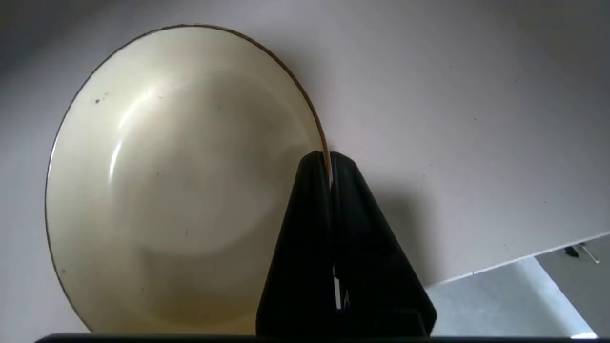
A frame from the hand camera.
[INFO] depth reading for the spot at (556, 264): 30.2 cm
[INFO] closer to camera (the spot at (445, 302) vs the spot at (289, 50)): the spot at (289, 50)
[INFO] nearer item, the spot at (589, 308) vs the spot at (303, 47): the spot at (303, 47)
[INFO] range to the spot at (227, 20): 18.8 cm
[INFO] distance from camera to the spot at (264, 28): 17.5 cm
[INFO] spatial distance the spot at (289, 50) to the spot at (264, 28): 2.1 cm
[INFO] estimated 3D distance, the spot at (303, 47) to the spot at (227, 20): 5.7 cm
